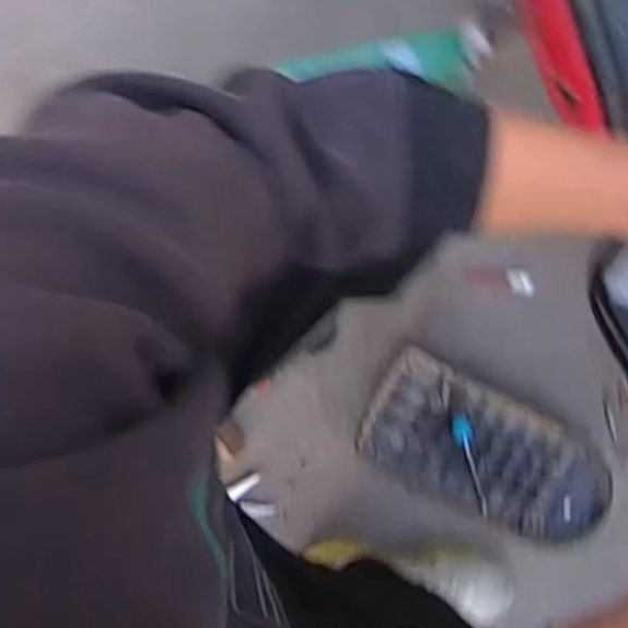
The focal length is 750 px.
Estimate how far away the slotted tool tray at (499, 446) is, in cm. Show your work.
Endpoints: (371, 396), (604, 517)
True size ~ 33.2 cm
Size in pixels = sqrt((604 - 371)**2 + (517 - 396)**2) = 263 px
Depth = focal length * true size / size in pixels = 750 * 33.2 / 263 = 94.7 cm
